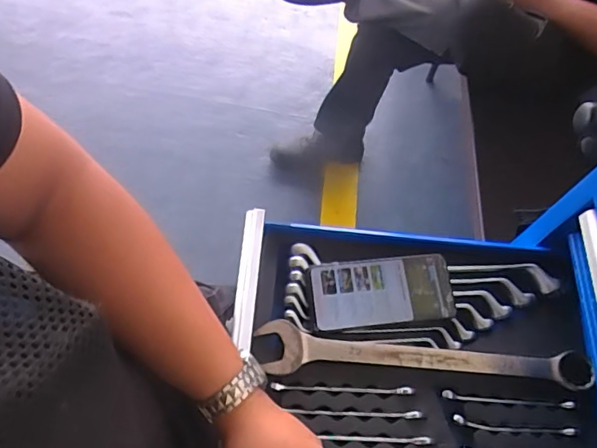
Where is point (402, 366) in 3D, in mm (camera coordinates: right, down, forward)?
(110, 151, 525)

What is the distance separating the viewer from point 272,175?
1603 mm

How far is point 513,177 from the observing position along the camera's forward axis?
1408 mm

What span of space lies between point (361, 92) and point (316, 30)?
661 mm

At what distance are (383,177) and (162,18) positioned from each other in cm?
105.3

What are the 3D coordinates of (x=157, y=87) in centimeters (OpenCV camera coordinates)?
(-47.4, -46.0, 169.8)

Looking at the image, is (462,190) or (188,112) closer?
(462,190)

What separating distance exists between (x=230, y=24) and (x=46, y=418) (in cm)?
194.0

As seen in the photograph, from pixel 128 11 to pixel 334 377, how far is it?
71.80 inches

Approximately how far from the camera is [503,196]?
145.7 centimetres

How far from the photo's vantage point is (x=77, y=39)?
5.984 ft

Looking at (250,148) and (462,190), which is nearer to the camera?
(462,190)

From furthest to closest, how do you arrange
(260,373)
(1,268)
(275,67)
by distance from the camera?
(275,67)
(260,373)
(1,268)

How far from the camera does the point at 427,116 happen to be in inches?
59.64

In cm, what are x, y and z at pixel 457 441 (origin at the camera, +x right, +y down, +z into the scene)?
(16.3, 22.4, 50.7)

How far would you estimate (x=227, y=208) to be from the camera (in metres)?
1.586

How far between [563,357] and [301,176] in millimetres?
1119

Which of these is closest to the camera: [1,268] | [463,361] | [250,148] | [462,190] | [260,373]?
[1,268]

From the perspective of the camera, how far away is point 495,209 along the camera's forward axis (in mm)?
1486

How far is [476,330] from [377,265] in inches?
5.25

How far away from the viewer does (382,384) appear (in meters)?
0.525
